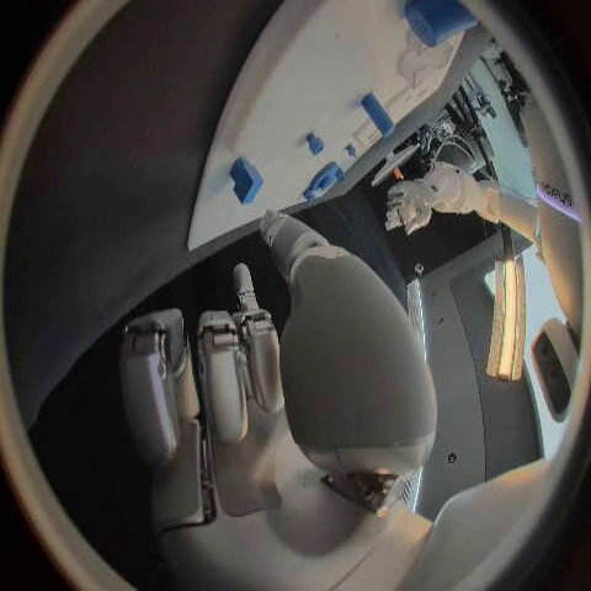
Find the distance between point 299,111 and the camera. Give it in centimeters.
The camera is 9.4 centimeters from point 299,111.
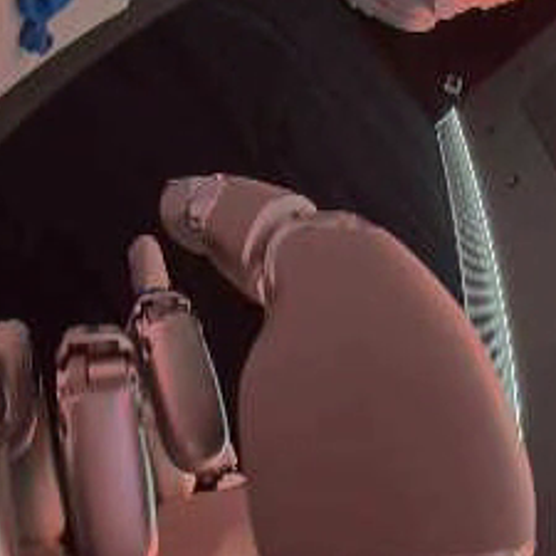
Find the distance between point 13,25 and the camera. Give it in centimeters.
The camera is 16.3 centimeters from point 13,25.
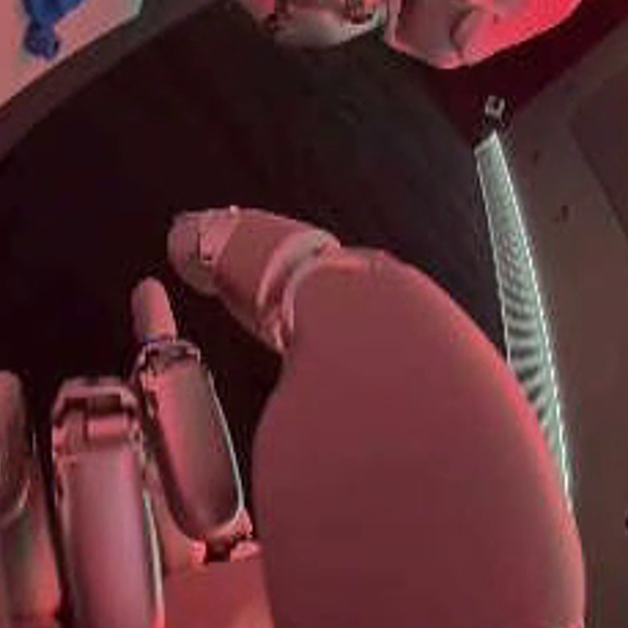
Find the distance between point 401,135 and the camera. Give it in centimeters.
The camera is 177.2 centimeters from point 401,135.
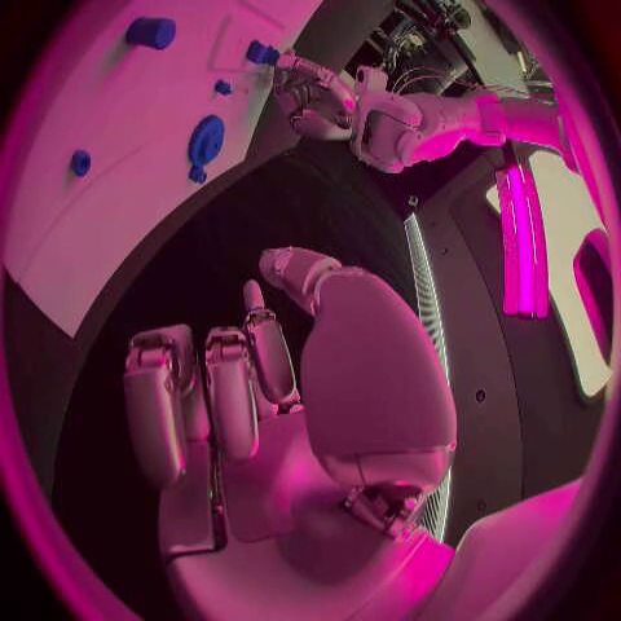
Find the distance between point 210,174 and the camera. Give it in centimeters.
The camera is 24.2 centimeters from point 210,174.
